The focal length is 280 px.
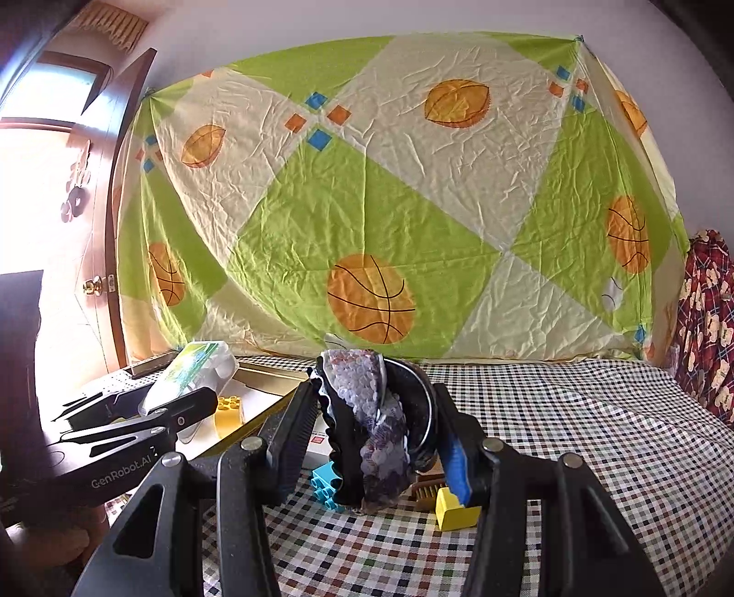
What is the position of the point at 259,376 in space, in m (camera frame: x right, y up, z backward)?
(-0.175, -0.095, -0.414)

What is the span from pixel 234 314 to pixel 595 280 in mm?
744

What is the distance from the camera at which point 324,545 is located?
15.5cm

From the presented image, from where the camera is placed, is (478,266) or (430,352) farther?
(430,352)

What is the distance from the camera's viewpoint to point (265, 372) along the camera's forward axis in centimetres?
41.0

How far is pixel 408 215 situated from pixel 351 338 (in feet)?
0.79

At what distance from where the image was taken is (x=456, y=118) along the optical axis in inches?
16.05

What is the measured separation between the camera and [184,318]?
0.57 m

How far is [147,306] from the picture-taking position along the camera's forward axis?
0.61m

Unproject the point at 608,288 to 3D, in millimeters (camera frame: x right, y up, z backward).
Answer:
(466, 55, -402)

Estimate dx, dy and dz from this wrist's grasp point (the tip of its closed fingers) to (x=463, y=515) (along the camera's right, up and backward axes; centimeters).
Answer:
(6.6, -10.7, -3.0)

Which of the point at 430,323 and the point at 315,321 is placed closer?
the point at 430,323

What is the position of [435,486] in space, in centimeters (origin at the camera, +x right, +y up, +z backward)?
(5.5, -14.3, -20.3)

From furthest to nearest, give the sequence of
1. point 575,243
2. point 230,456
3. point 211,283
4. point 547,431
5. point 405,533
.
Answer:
point 211,283, point 575,243, point 547,431, point 405,533, point 230,456

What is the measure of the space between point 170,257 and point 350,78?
0.58 meters

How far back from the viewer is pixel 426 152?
430mm

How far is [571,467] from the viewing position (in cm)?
5.8

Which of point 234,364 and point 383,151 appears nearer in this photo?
point 234,364

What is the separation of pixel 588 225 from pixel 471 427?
530mm

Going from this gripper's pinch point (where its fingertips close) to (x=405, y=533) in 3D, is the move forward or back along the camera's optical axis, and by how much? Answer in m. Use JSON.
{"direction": "forward", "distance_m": 0.036}

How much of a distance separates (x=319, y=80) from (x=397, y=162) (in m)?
0.27

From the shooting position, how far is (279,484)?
2.59 inches

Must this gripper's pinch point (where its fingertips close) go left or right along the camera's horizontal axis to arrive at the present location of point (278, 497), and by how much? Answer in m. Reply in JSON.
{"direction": "left", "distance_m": 0.027}

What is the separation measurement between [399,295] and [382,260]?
6.6cm

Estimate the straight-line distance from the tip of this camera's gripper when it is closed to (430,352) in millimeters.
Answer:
385

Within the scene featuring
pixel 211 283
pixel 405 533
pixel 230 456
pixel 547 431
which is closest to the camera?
pixel 230 456

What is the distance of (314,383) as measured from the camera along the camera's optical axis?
114 mm
